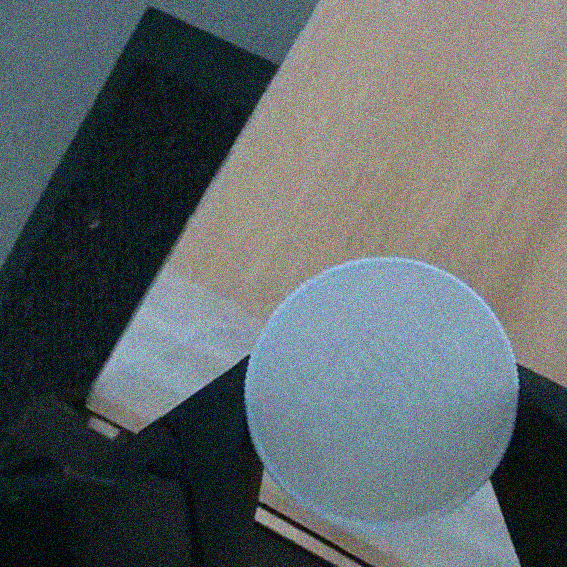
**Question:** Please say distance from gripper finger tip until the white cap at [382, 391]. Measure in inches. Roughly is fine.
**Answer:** 1

